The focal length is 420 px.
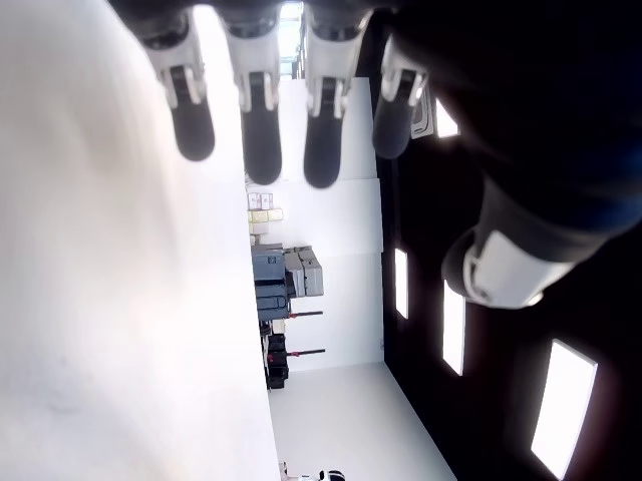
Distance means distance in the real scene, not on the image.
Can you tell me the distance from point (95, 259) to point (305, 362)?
4.280 meters

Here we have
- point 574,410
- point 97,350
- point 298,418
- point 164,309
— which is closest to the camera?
point 97,350

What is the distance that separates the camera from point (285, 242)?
404.0cm

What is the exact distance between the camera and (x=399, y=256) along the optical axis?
396.1 cm

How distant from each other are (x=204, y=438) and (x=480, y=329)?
10.406 feet

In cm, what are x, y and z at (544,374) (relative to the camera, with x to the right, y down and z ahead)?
(147.1, 82.3, 234.1)

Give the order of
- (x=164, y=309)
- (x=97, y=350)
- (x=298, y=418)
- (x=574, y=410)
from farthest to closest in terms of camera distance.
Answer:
(x=298, y=418), (x=574, y=410), (x=164, y=309), (x=97, y=350)

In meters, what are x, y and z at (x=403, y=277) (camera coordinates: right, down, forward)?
(0.785, 0.265, 3.873)

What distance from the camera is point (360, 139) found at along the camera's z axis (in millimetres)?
4109

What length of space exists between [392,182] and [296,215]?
40.26 inches

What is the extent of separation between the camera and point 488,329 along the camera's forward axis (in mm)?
2934

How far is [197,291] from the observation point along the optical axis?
7.01 inches

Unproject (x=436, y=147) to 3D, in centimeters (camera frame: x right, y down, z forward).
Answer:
(98.7, -84.9, 337.0)

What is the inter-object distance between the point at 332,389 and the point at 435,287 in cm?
139.1

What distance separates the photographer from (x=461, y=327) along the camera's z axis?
10.227 ft

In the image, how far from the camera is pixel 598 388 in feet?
6.025

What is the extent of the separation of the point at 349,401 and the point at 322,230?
1.654 m

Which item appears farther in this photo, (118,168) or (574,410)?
(574,410)

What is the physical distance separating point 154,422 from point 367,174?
4.161m

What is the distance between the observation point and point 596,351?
74.40 inches

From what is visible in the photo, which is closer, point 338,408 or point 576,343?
point 576,343

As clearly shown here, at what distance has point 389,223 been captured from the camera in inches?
164.35

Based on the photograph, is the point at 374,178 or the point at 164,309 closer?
the point at 164,309
